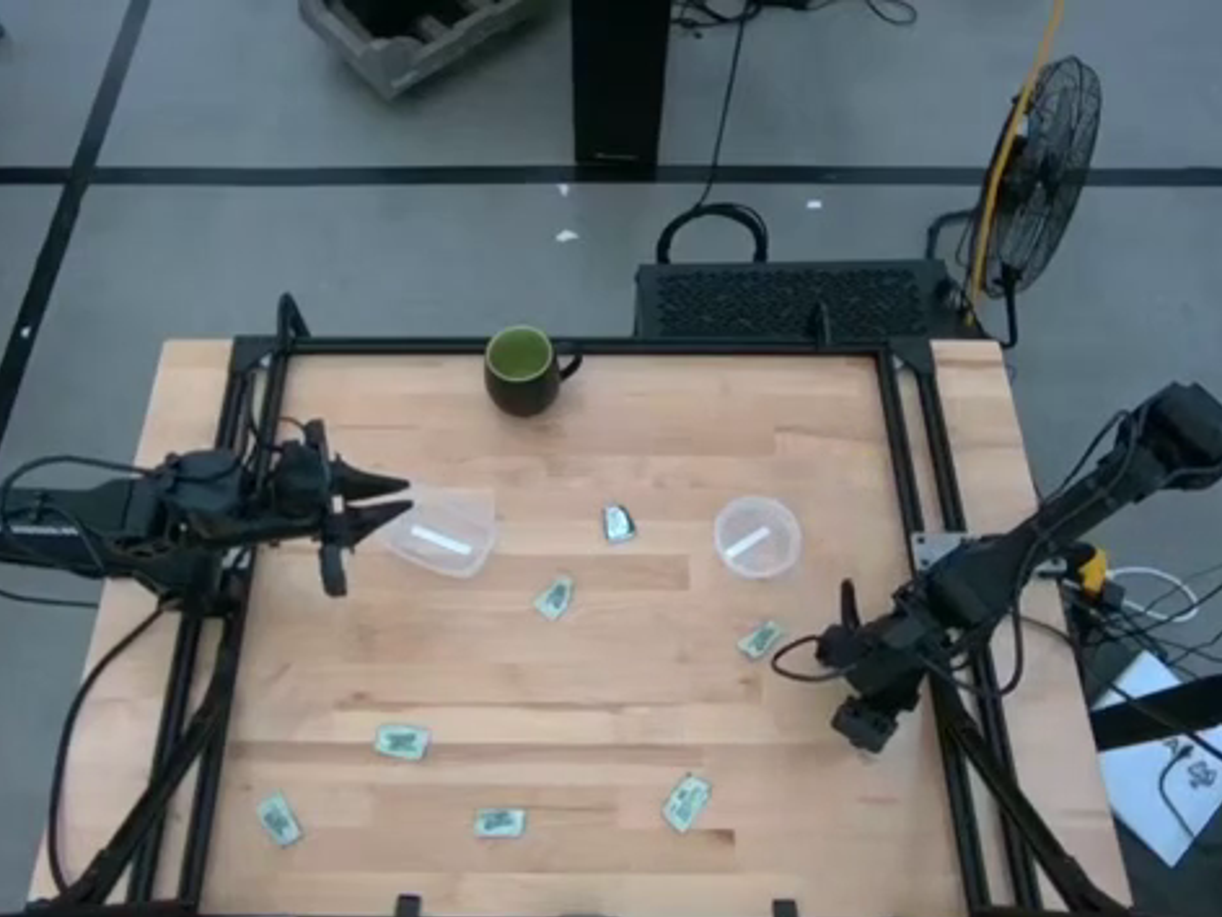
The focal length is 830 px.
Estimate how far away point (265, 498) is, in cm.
79.5
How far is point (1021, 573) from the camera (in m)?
0.774
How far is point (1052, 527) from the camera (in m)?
0.755
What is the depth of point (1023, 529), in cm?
76.9
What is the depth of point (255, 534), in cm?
79.7
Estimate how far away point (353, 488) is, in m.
0.849
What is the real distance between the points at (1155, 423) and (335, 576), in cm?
76.2
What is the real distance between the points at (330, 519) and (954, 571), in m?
0.609
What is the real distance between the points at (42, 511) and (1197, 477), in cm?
103.6
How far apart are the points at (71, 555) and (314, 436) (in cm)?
29.3
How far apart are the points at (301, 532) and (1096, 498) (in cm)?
73.6
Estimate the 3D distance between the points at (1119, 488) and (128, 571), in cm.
97.8
